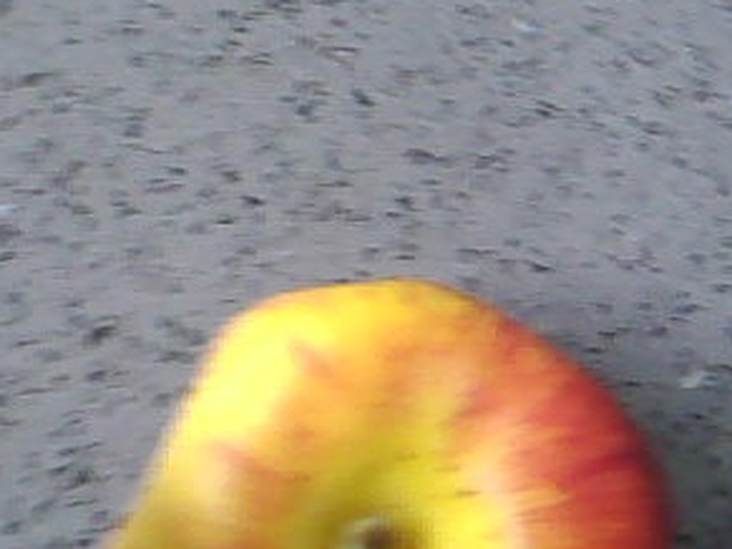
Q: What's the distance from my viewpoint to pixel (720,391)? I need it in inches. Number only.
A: 8.2
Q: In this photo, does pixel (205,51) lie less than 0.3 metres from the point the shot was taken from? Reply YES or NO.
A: YES
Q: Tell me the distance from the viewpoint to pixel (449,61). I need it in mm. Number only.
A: 224
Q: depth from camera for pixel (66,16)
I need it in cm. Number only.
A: 22.5
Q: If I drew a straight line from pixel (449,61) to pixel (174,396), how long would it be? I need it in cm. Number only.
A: 7.7
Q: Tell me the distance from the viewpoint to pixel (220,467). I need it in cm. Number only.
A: 13.9
